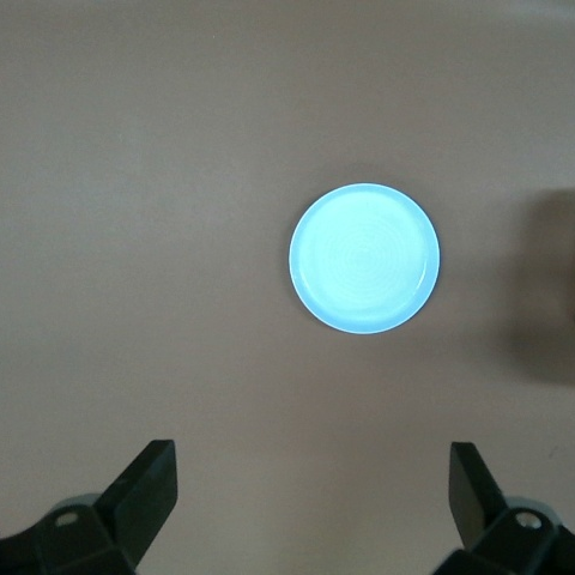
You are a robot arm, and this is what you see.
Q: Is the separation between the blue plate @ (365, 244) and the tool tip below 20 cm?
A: no
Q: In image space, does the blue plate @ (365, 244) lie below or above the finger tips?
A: above
